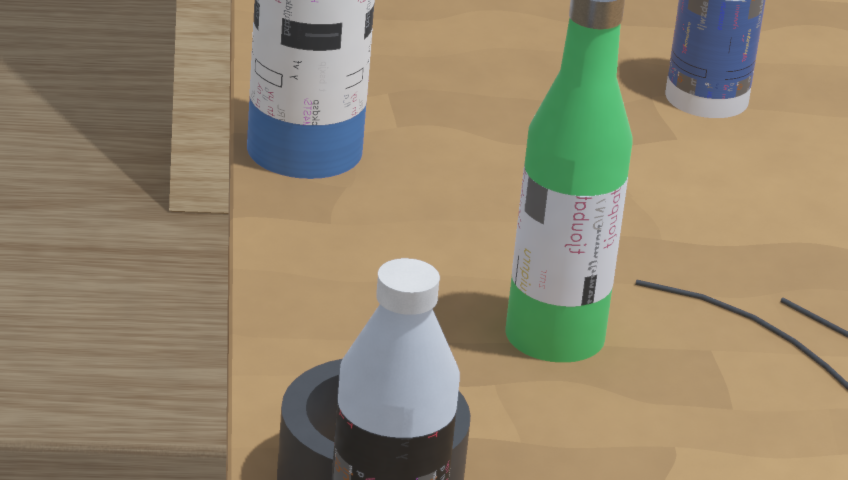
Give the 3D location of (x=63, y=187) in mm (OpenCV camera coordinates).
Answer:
(-411, -60, 3145)

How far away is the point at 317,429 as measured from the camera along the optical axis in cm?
152.0

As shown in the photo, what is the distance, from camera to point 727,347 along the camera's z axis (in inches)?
65.00

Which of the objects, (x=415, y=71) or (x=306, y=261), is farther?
(x=415, y=71)

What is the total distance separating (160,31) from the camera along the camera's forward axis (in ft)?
11.41

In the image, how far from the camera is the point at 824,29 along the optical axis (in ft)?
6.61

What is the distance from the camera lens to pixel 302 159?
1770mm

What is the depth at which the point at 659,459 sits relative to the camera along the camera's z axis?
5.085 feet

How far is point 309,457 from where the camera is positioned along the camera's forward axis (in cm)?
145.5

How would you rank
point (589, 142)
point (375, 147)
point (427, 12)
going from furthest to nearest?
point (427, 12), point (375, 147), point (589, 142)

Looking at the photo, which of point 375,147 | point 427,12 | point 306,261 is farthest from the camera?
point 427,12

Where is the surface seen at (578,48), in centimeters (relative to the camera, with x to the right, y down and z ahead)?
(8.6, -10.6, 153.2)

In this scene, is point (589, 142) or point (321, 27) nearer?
point (589, 142)

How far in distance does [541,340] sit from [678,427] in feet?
0.33

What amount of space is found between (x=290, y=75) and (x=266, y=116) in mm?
39

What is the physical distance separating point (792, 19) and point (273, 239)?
50.5 centimetres

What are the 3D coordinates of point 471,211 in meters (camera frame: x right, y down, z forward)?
(0.030, -0.018, 1.760)

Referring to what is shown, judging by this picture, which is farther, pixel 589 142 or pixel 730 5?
pixel 730 5

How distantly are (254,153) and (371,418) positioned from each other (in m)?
0.46

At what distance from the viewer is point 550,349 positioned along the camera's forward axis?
161.9cm

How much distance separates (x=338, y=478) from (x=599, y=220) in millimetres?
267

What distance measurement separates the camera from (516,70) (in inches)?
75.74

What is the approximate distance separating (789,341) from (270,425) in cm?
32.9
